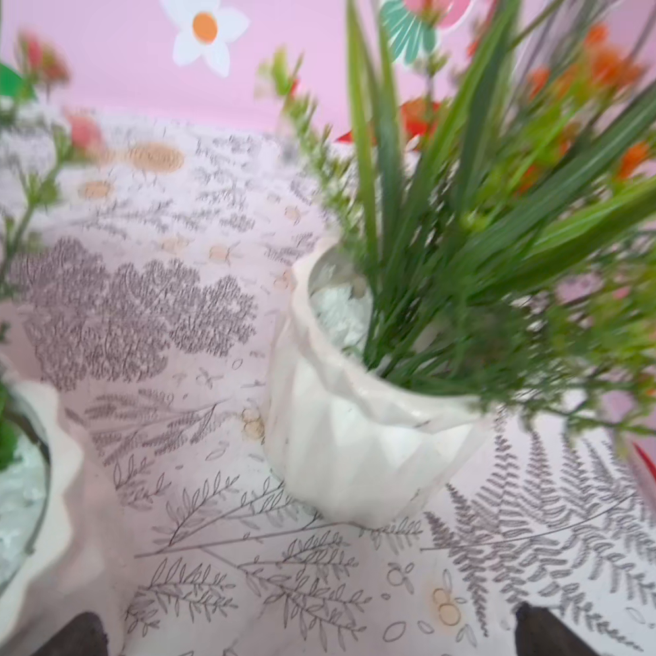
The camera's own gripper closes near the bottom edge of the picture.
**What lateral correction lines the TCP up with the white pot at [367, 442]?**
Right by 1.8 cm

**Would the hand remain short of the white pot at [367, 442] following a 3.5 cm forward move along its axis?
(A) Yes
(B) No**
A

